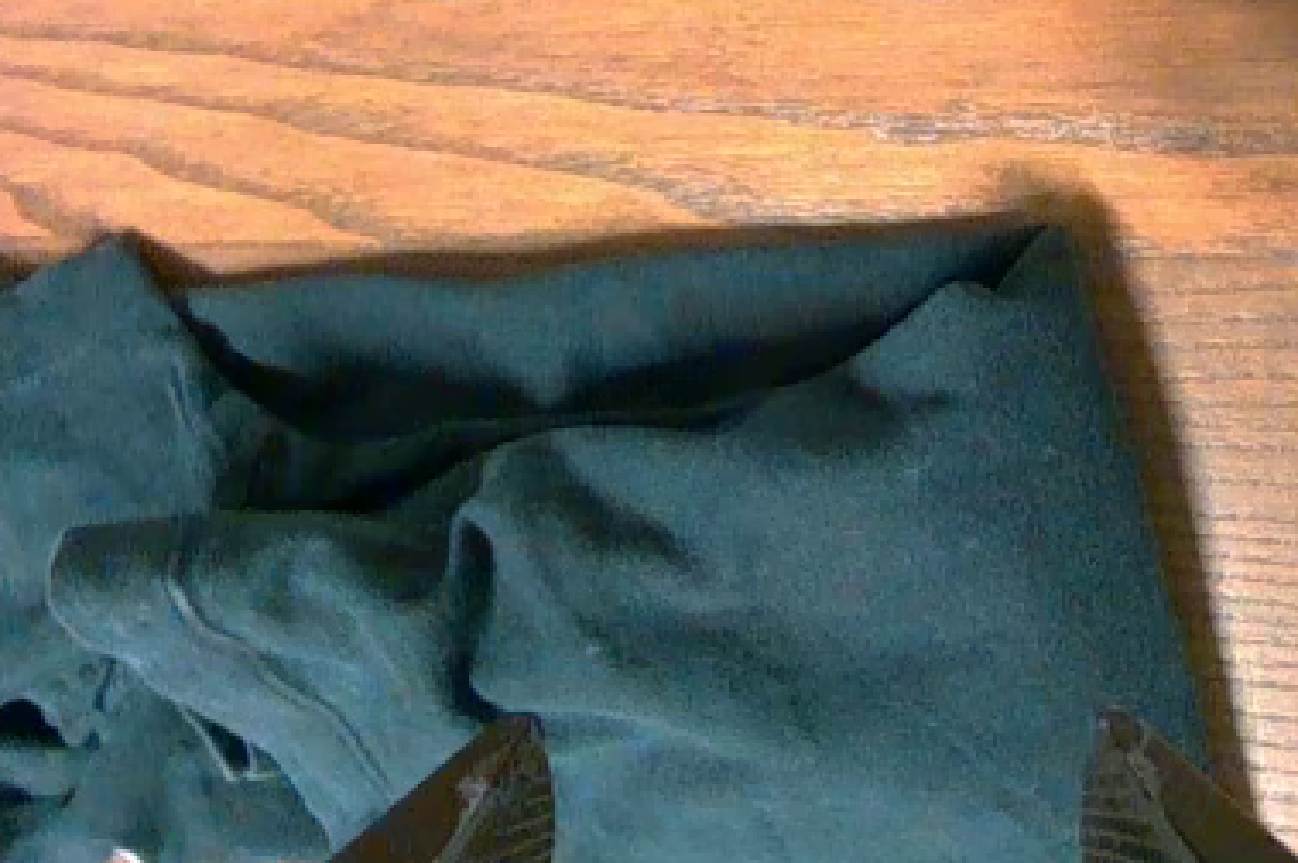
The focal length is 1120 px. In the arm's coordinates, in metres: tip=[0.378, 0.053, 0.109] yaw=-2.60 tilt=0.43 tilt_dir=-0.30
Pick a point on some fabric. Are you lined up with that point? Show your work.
Fabric: at (693, 501)
Where the gripper would land: (986, 540)
Gap right in the picture ~ -0.051 m
Gap up in the picture ~ 0.004 m
Picture right, in the arm's axes = (cos(yaw), sin(yaw)) = (cos(-2.60), sin(-2.60)) = (-0.857, -0.516)
Picture up, in the arm's axes = (-sin(yaw), cos(yaw)) = (0.516, -0.857)
Move = gap right * picture right + gap up * picture up = -0.051 * (-0.857, -0.516) + 0.004 * (0.516, -0.857) = (0.046, 0.023) m
Goal = tip + move = (0.378, 0.053) + (0.046, 0.023) = (0.424, 0.076) m
Distance to move = sqrt(0.046**2 + 0.023**2) = 0.051 m
Lined up (within 0.02 m)? 0.051 >= 0.02, so no
